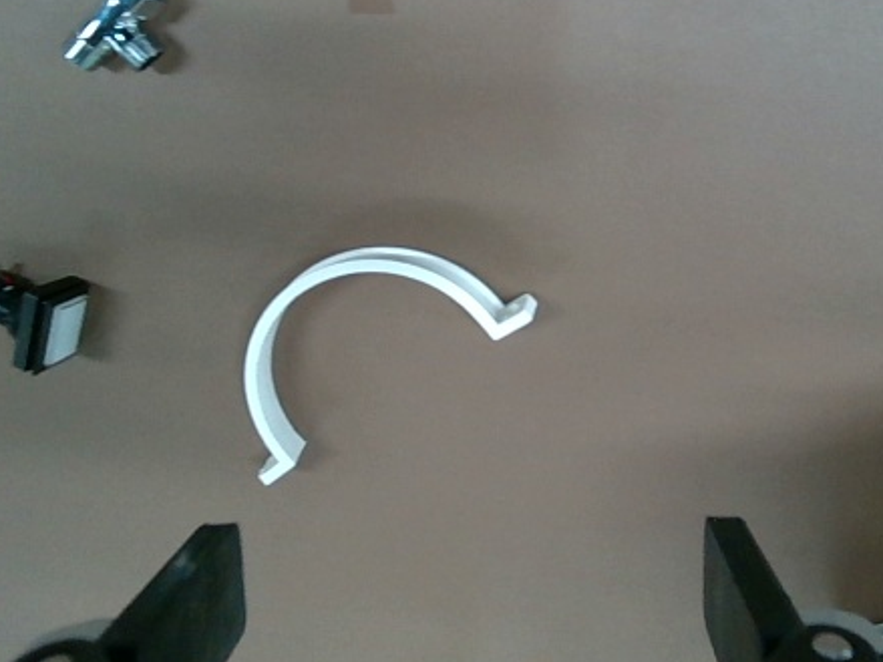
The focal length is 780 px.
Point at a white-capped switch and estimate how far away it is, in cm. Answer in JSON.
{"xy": [37, 318], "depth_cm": 42.5}
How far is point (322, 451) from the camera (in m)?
0.483
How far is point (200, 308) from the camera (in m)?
0.456
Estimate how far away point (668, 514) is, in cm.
49.0
